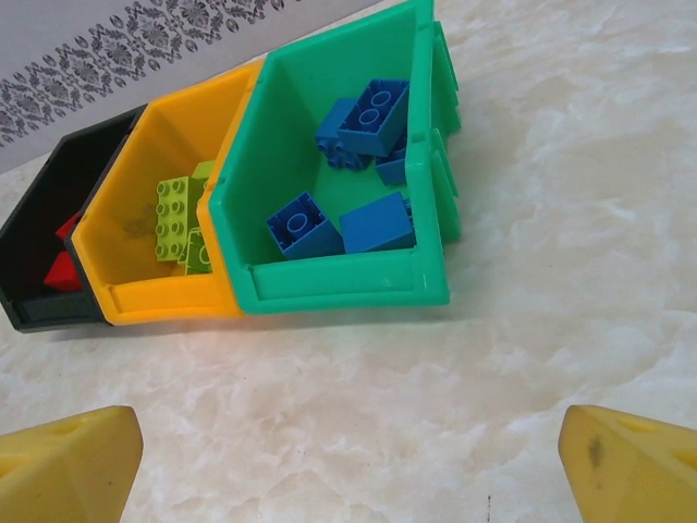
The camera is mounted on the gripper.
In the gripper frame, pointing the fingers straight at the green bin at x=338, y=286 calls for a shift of 6 mm left and 33 mm down.
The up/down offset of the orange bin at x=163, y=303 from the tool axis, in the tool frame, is 70 mm down.
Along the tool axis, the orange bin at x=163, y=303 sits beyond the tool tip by 171 mm.
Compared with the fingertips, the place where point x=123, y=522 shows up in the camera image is lower.
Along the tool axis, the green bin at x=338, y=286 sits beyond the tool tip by 126 mm.
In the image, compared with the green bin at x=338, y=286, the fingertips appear lower.
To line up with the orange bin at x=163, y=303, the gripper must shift left.
